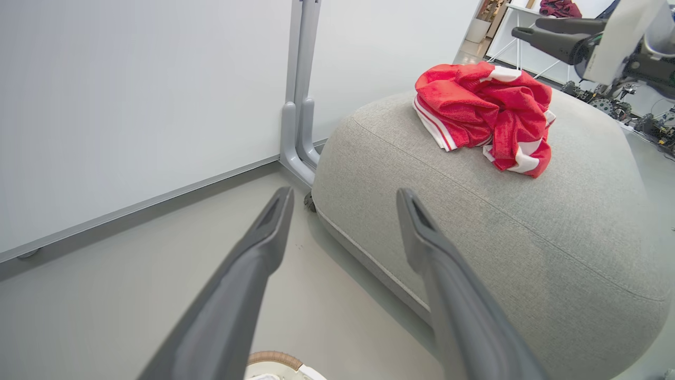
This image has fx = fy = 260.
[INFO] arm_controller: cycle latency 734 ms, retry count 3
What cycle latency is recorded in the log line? 734 ms
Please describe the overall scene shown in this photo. The photo shows an indoor space with a smooth grey floor, viewed from between two dark gripper fingers. A rounded grey upholstered piece stands on the right with crumpled red and white fabric on top, beside white panels on grey metal supports. Further robotic equipment is visible towards the upper right.
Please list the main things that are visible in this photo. The photo shows a crumpled red and white fabric item, a large grey upholstered seat, white panels with grey metal supports, a grey floor, dark gripper fingers and part of a robotic device.
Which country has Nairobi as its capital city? Kenya
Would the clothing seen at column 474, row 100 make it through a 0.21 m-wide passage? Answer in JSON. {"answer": true}
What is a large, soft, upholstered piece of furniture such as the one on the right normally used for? It is normally used for sitting or resting on.
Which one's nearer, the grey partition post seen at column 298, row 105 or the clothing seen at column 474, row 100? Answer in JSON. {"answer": "clothing"}
